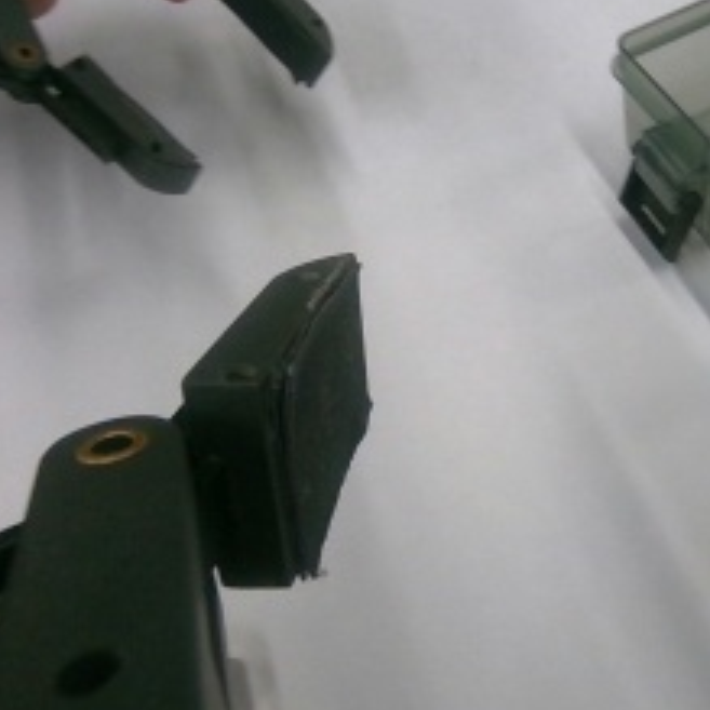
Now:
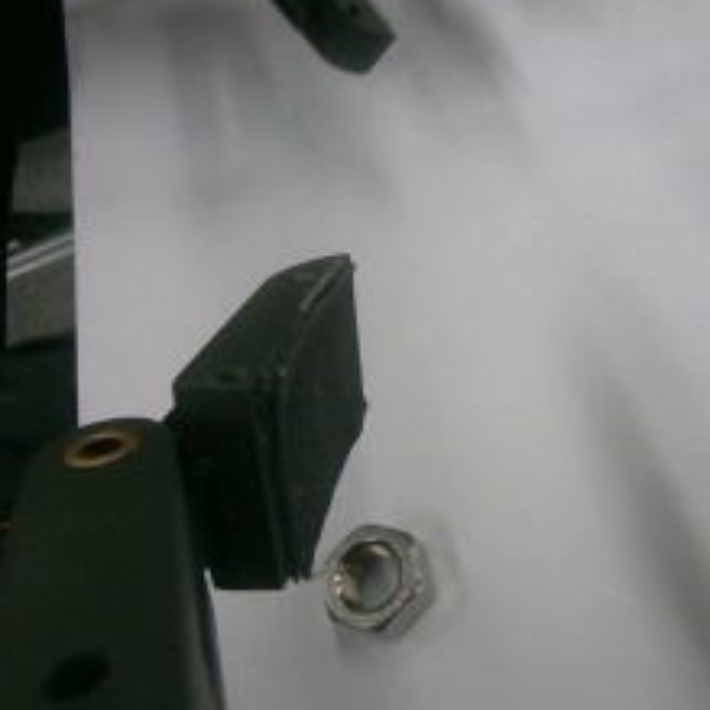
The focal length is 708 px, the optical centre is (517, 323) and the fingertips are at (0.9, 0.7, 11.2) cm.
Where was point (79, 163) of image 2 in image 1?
out of view
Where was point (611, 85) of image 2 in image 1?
[437, 178]
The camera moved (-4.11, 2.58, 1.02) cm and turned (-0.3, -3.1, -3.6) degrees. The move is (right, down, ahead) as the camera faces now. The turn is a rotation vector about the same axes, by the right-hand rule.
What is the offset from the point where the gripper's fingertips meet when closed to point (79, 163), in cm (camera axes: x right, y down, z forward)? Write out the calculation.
In image 1: out of view, so can't triangulate
Depth ≈ 25.8 cm
Right of the camera ≈ -16.1 cm
Down from the camera ≈ -5.9 cm
From the fingertips = (right, down, depth) - fingertips = (-16.1, -5.9, 25.8) - (0.9, 0.7, 11.2) = (-17.0, -6.6, 14.6) cm
If I closed now, would that point be between the fingertips? no
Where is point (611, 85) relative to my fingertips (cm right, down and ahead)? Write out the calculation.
In image 1: (437, 178)
Lens distortion: small
With the camera's turn undone = (437, 178) rotated by (0.3, 3.1, 3.6) degrees = (485, 171)
Shift in x = 485 - 611 = -126 px
Pixels from centre = 485 - 517 = -32 px
Depth = (focal length × move right - pixels from centre × move ahead) / shift = (708 × (-4.11) - (-32) × 1.02) / (-126) = (-2909.88 - (-32.64)) / (-126) = -2877.24 / (-126) = 22.8 cm
Right of the camera = (x - centre x) × depth / focal length = (611 - 517) × 22.8 / 708 = 3.0 cm
Down from the camera = (y - centre y) × depth / focal length = (85 - 323) × 22.8 / 708 = -7.7 cm
From the fingertips = (right, down, depth) - fingertips = (3.0, -7.7, 22.8) - (0.9, 0.7, 11.2) = (2.1, -8.4, 11.6) cm
If I closed now, would that point be between the fingertips? no
